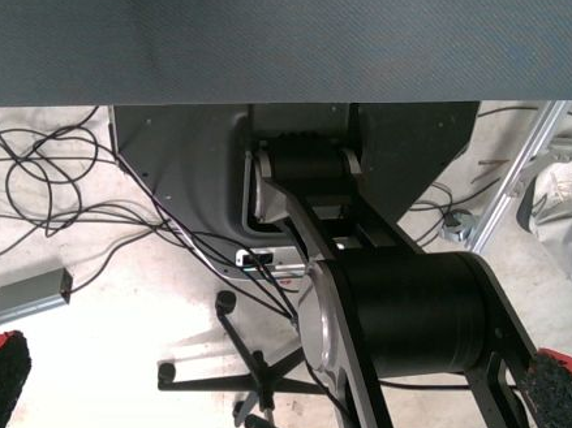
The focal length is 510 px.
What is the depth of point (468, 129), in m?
0.88
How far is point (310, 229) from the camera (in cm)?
62.4
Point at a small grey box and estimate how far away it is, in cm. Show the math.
Location: (30, 295)
Endpoints: (25, 278), (36, 312)
Size in the image = √((36 - 25)² + (312 - 278)²) = 36 px
Real size ≈ 10.0 cm
Depth = focal length × real size / size in the image = 510 × 10.0 / 36 = 141.7 cm
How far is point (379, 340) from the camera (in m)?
0.46
